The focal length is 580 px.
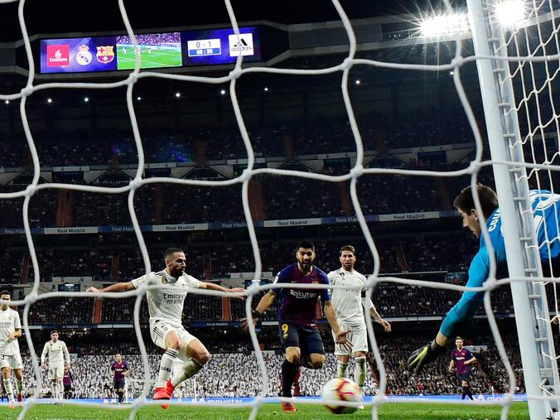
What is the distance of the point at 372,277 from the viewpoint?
94.3 inches

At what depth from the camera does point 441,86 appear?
95.2 feet

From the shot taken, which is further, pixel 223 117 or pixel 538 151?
pixel 223 117

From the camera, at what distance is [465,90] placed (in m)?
29.1

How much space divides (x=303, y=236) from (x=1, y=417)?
74.4 ft

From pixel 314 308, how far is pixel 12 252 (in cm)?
2621

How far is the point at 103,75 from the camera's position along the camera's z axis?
87.4 feet

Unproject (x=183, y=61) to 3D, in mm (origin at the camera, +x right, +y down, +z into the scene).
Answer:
(-4157, -6392, 25095)

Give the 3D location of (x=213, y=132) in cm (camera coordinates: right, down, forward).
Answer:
(-369, -426, 3218)

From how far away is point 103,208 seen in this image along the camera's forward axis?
94.7 ft

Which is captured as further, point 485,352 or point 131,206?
point 485,352

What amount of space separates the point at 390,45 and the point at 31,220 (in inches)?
739

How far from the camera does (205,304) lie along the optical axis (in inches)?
1025

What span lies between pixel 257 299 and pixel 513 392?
881 inches

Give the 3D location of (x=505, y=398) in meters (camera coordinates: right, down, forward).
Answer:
(0.83, 0.70, 2.13)

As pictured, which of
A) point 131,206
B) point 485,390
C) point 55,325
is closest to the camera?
point 131,206

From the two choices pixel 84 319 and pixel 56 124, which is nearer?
pixel 84 319

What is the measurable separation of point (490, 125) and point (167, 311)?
4.69 m

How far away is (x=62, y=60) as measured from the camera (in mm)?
25428

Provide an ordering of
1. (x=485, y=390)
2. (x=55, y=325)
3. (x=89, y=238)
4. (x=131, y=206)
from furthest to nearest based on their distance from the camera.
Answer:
(x=89, y=238), (x=55, y=325), (x=485, y=390), (x=131, y=206)

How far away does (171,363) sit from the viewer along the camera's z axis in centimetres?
713

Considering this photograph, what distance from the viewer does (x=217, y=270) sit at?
2773 centimetres

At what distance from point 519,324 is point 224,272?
25.2 m
